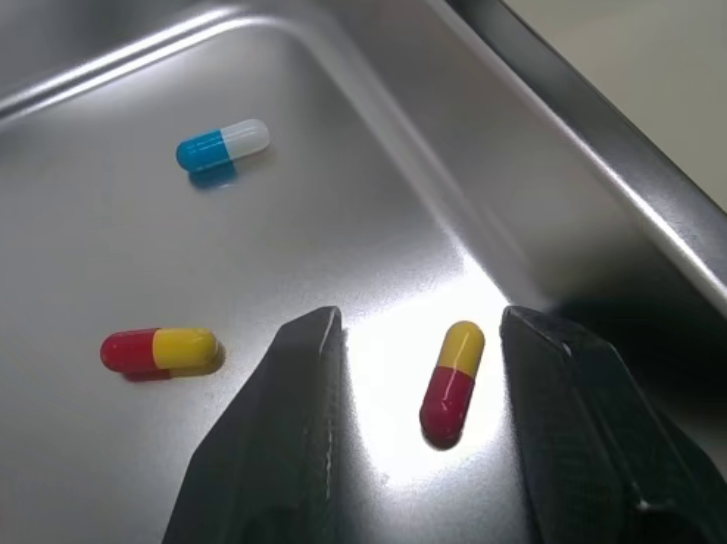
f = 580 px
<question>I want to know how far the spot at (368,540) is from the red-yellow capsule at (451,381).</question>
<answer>2.8 centimetres</answer>
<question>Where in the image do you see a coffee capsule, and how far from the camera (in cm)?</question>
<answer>Coffee capsule not visible</answer>
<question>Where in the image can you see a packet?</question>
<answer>Not found</answer>
